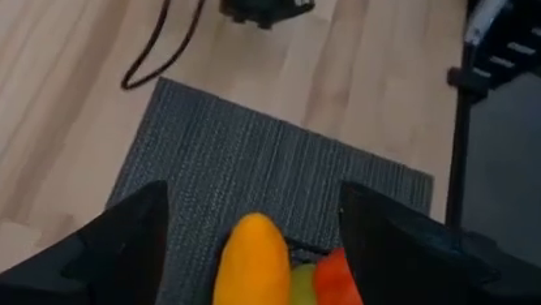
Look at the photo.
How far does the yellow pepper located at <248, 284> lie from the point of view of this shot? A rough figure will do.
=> Roughly 0.29 m.
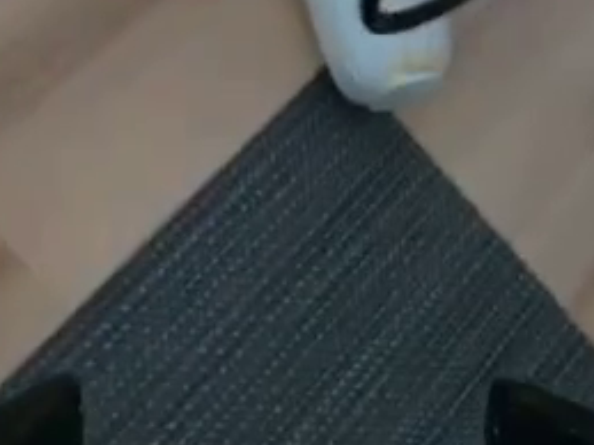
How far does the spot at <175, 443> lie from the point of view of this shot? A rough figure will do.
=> Roughly 0.30 m.
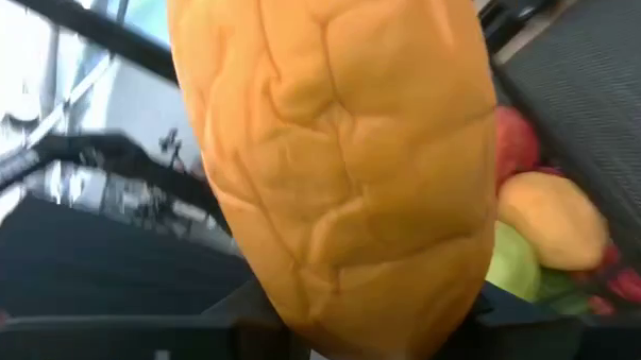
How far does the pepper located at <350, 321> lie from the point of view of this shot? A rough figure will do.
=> Roughly 0.06 m.
